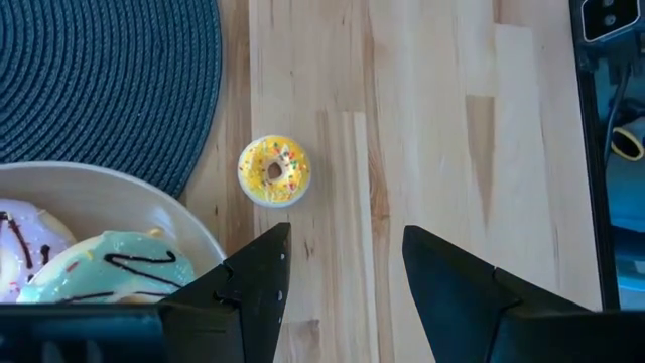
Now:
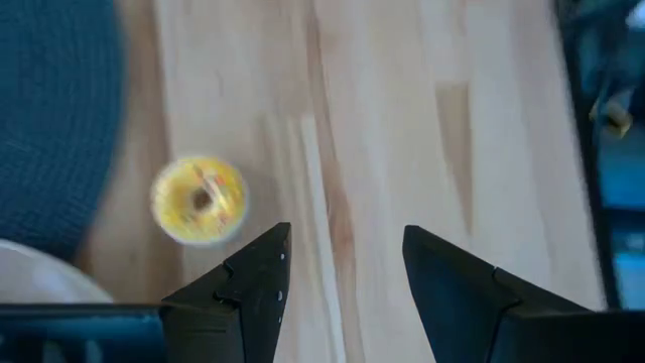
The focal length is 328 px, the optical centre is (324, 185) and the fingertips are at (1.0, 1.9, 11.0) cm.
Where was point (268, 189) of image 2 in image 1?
[325, 168]
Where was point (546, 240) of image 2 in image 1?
[554, 242]
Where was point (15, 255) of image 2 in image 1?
[145, 191]
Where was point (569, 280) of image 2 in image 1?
[573, 282]
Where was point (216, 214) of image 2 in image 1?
[287, 182]
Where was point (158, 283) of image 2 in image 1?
[235, 233]
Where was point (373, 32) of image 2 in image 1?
[417, 47]
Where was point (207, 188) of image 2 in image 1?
[282, 161]
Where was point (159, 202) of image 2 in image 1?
[246, 168]
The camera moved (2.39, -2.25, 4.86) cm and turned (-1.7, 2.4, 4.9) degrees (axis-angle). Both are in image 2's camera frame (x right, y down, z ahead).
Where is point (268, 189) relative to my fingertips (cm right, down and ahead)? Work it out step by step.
Same point in image 1: (325, 168)
Lens distortion: small
With the camera's turn undone = (325, 168) rotated by (1.7, -2.4, -4.9) degrees = (309, 159)
Parallax in x = 309 − 268 = 41 px
Pixels from centre = 309 − 324 = -15 px
Depth = (focal length × move right − pixels from centre × move ahead) / parallax = (328 × 2.39 − (-15) × 4.86) / 41 = (783.92 − (-72.9)) / 41 = 856.82 / 41 = 20.9 cm
Right of the camera = (x − centre x) × depth / focal length = (268 − 324) × 20.9 / 328 = -3.6 cm
Down from the camera = (y − centre y) × depth / focal length = (189 − 185) × 20.9 / 328 = 0.3 cm
Offset = (right, down, depth) − fingertips = (-3.6, 0.3, 20.9) − (1.0, 1.9, 11.0) = (-4.6, -1.6, 9.9) cm
Between the fingers? no
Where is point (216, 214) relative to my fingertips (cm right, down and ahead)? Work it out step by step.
Same point in image 1: (287, 182)
Lens distortion: small
With the camera's turn undone = (287, 182) rotated by (1.7, -2.4, -4.9) degrees = (272, 176)
Parallax in x = 272 − 216 = 56 px
Pixels from centre = 272 − 324 = -52 px
Depth = (focal length × move right − pixels from centre × move ahead) / parallax = (328 × 2.39 − (-52) × 4.86) / 56 = (783.92 − (-252.72)) / 56 = 1036.64 / 56 = 18.5 cm
Right of the camera = (x − centre x) × depth / focal length = (216 − 324) × 18.5 / 328 = -6.1 cm
Down from the camera = (y − centre y) × depth / focal length = (214 − 185) × 18.5 / 328 = 1.6 cm
Offset = (right, down, depth) − fingertips = (-6.1, 1.6, 18.5) − (1.0, 1.9, 11.0) = (-7.1, -0.3, 7.5) cm
Between the fingers? no
